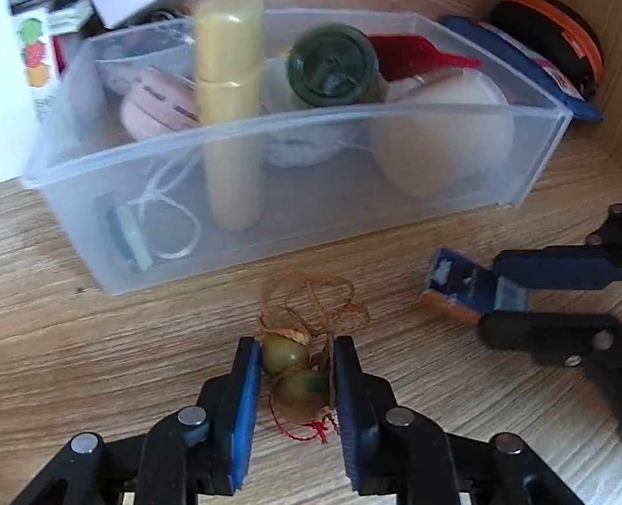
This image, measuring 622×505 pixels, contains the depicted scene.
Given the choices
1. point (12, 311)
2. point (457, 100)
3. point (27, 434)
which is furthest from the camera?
point (457, 100)

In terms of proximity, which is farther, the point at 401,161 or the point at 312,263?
the point at 312,263

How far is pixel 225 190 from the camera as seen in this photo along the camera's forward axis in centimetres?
12.2

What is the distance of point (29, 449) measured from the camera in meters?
0.092

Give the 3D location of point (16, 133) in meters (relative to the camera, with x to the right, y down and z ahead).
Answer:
(-0.195, -0.081, 0.171)

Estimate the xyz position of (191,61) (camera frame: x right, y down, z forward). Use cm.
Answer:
(-8.3, -13.5, 21.8)

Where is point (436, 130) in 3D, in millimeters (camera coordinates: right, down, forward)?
(52, -51, 137)

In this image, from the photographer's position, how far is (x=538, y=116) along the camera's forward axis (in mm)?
149

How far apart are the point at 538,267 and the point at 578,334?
0.134ft

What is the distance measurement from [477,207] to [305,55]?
13.8cm

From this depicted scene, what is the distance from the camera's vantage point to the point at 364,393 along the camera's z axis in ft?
0.295

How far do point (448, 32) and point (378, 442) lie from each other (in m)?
0.269

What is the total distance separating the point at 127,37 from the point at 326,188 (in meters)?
0.175

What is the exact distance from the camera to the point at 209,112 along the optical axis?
0.382ft

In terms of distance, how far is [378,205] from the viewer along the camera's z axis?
0.550ft

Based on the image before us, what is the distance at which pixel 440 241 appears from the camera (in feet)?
0.614

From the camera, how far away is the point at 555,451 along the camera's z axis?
11.3 cm

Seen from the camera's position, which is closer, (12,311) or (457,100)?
(12,311)

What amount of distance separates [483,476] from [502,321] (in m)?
0.067

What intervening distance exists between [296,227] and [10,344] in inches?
5.76

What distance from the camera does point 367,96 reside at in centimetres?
15.0

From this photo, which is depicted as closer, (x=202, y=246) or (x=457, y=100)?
(x=202, y=246)

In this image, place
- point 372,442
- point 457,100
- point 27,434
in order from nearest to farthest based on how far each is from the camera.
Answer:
point 372,442
point 27,434
point 457,100
